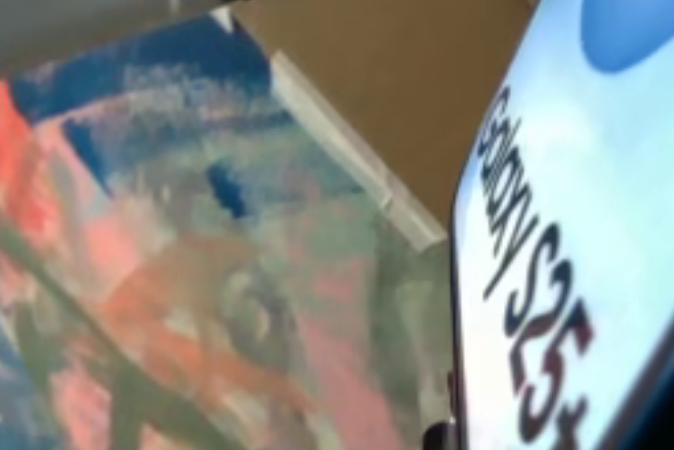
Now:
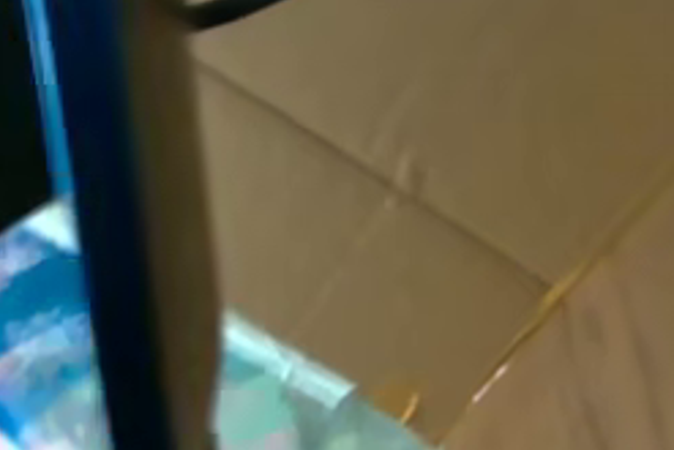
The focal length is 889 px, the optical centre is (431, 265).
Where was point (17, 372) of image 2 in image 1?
[123, 117]
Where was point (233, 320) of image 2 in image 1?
[346, 128]
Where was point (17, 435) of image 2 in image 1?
[105, 178]
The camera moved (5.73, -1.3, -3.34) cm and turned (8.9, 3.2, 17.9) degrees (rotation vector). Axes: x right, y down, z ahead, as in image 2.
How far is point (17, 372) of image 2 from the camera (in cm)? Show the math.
Same point in image 1: (123, 117)
Lens distortion: small
Without the rotation = (123, 117) rotated by (-8.9, -3.2, -17.9) degrees = (59, 363)
Shift in x = 59 - 17 = 42 px
Pixels from centre = 59 - 431 = -372 px
Depth = (focal length * move right - pixels from centre * move ahead) / shift = (889 * 5.73 - (-372) * (-3.34)) / 42 = (5093.97 - 1242.48) / 42 = 3851.49 / 42 = 91.7 cm
